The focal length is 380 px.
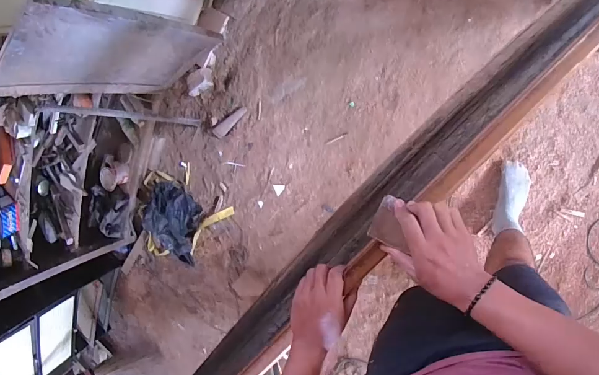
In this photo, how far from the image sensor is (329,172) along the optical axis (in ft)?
4.720

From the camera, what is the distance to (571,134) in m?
1.068

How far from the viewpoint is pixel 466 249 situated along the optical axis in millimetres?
456

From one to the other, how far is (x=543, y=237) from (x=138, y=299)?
2.018 m

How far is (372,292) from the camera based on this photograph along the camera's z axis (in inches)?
55.31

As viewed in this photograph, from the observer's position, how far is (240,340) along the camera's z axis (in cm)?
76.3

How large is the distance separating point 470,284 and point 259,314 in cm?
43.5

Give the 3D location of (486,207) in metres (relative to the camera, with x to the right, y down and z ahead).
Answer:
(0.635, 0.065, 1.188)

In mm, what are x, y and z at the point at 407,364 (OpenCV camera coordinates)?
(159, 283, 543)

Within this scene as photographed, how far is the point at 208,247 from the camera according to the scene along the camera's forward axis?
5.468 ft

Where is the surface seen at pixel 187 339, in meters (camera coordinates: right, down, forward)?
(-0.632, 0.755, 1.842)

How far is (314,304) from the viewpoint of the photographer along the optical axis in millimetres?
579

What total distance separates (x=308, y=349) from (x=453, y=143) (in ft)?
1.299

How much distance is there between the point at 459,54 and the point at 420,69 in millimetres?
146

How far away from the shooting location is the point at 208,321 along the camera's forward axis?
173.8 centimetres

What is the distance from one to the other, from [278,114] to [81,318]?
154.1cm

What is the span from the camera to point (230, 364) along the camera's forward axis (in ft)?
2.549

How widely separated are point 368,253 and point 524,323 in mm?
249
